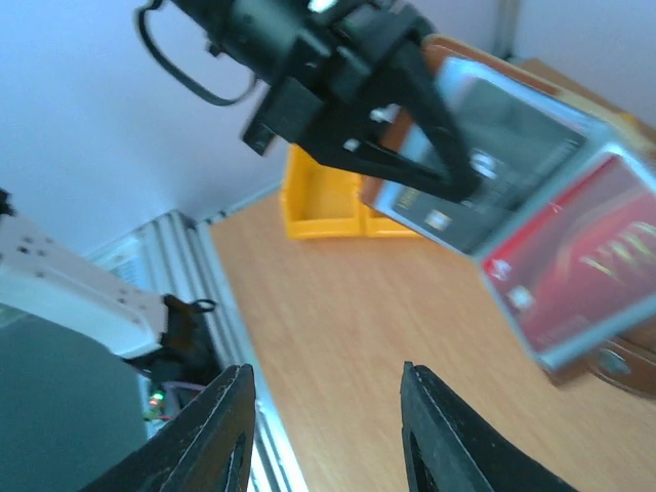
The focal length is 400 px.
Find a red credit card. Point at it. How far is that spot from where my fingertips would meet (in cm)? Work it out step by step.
Where the fingertips would meet: at (327, 385), depth ≈ 9.5 cm
Red credit card: at (579, 263), depth ≈ 16.9 cm
Forward = object depth - fingertip depth = 16.9 - 9.5 = 7.4 cm
Right of the fingertips ≈ 10.7 cm
Down from the fingertips ≈ -2.5 cm
Straight-line distance = sqrt(forward^2 + right^2 + down^2) = sqrt(7.4^2 + 10.7^2 + (-2.5)^2) = 13.2 cm
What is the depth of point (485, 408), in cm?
46.5
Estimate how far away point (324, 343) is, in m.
0.554
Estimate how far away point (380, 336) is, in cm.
54.1
